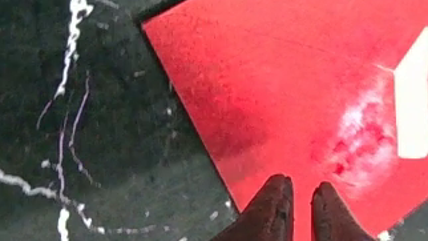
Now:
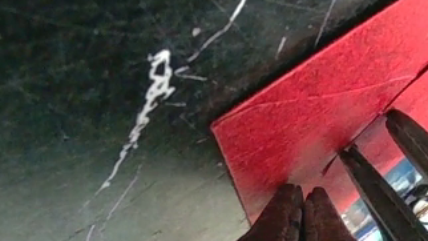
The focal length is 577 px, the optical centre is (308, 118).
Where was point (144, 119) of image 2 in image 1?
[75, 30]
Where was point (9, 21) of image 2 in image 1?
out of view
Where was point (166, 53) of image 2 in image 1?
out of view
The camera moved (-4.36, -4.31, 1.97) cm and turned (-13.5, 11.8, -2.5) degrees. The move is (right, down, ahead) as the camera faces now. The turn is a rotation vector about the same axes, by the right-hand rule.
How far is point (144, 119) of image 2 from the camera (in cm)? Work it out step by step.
In image 1: (75, 30)
Lens distortion: small
Without the rotation = (75, 30) rotated by (13.5, -11.8, 2.5) degrees = (-95, -154)
Disparity in y = -154 - 119 = -273 px
Pixels from centre = -154 - 118 = -272 px
Depth = (focal length × move down - pixels from centre × move ahead) / disparity = (577 × (-4.31) - (-272) × 1.97) / (-273) = (-2486.87 - (-535.84)) / (-273) = -1951.03 / (-273) = 7.1 cm
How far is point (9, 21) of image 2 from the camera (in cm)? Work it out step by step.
In image 1: out of view, so can't triangulate
Depth by eye ≈ 4.4 cm
